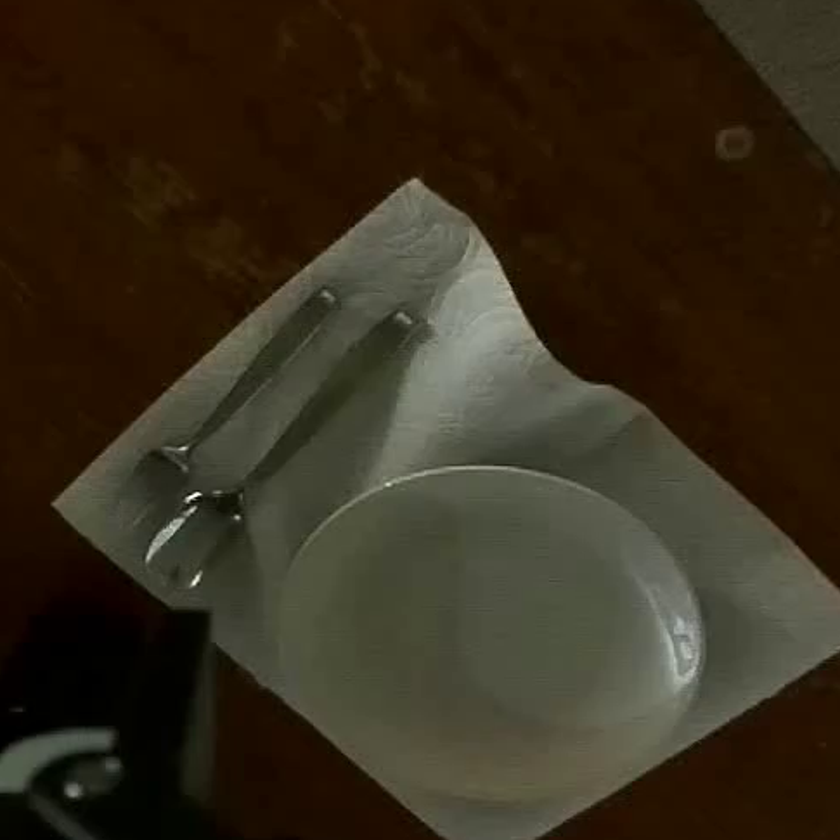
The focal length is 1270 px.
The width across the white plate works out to 22cm.
